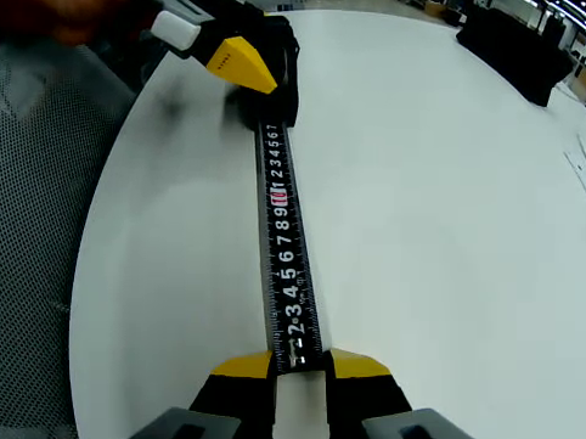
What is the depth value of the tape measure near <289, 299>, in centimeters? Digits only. 12.5
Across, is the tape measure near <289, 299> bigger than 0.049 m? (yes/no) no
